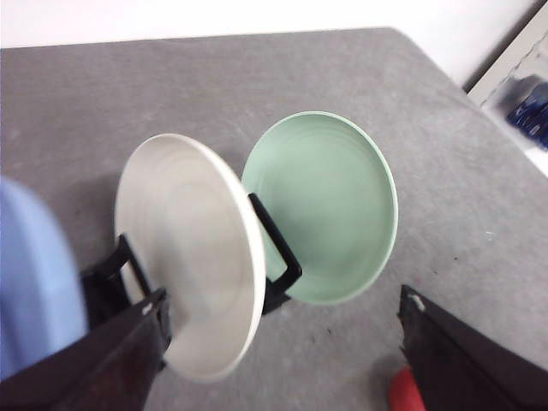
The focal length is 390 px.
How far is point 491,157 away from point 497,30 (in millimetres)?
745

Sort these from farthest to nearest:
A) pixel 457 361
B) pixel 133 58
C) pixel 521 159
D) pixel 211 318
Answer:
pixel 521 159
pixel 133 58
pixel 211 318
pixel 457 361

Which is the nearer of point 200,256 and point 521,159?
point 200,256

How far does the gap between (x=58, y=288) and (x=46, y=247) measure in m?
0.024

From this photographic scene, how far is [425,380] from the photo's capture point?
0.105 metres

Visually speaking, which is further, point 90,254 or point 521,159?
point 521,159

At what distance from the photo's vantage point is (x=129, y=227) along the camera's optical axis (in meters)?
0.390

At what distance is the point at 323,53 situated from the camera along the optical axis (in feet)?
2.590

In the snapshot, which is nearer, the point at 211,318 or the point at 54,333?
the point at 54,333

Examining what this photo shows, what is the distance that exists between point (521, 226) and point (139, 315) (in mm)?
735

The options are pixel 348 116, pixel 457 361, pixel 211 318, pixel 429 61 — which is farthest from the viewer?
pixel 429 61

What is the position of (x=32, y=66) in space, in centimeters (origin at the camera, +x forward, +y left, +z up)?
(52.7, 34.1, 18.8)

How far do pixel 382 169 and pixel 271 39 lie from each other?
0.502 metres

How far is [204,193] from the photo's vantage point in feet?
1.101

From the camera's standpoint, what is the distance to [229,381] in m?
0.394

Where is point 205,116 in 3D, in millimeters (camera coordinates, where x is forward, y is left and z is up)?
(582, 118, 132)

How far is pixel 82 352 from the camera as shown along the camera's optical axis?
8.5 centimetres

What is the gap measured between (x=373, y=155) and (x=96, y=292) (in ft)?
0.999

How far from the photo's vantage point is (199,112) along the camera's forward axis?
0.583 metres

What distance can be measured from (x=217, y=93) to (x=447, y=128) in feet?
1.524

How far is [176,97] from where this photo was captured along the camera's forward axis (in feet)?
1.919

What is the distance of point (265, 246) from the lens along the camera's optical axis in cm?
45.3

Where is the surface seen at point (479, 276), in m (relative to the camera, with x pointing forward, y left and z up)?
(0.586, -0.290, -0.107)
